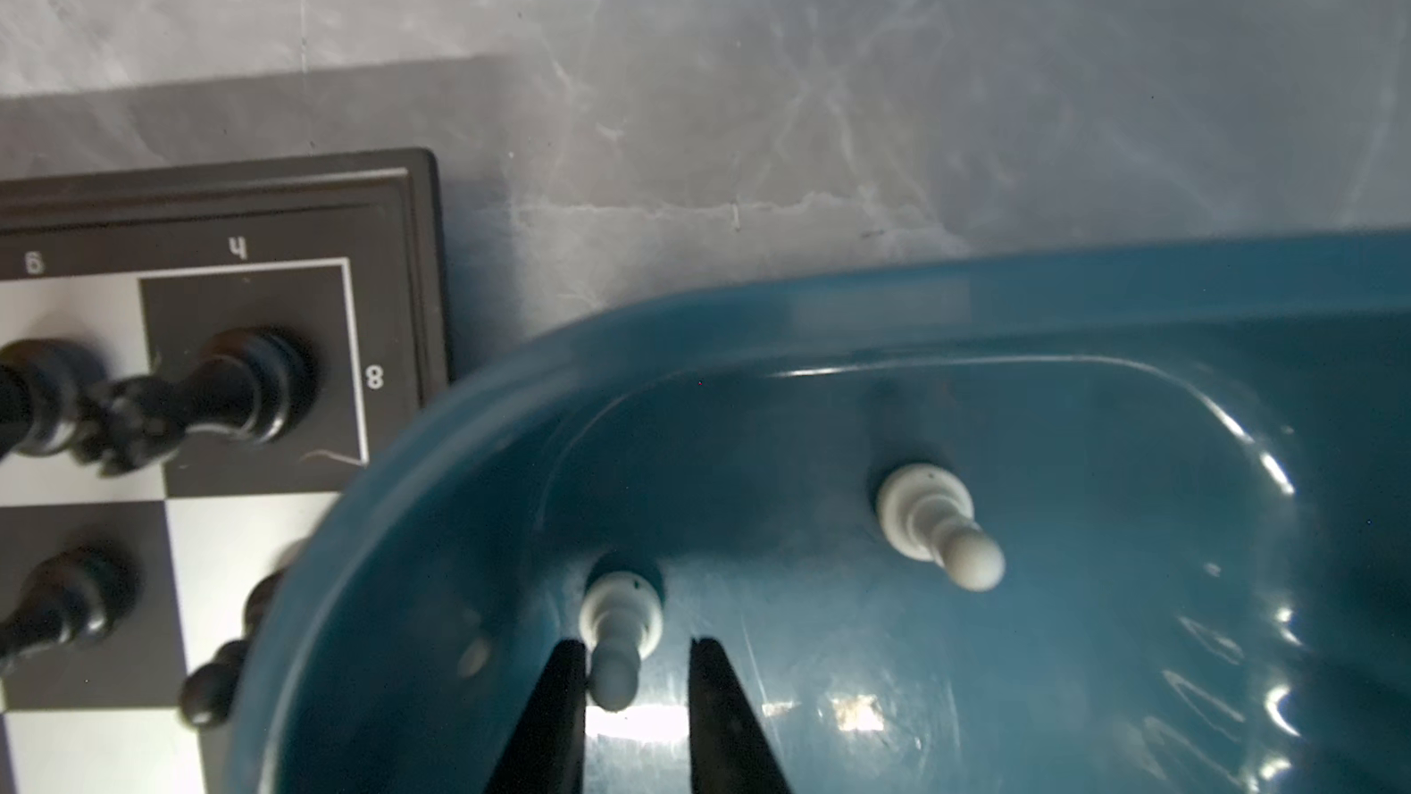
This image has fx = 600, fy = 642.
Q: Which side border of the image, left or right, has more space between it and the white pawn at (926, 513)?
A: Left
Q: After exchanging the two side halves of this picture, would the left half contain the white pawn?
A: Yes
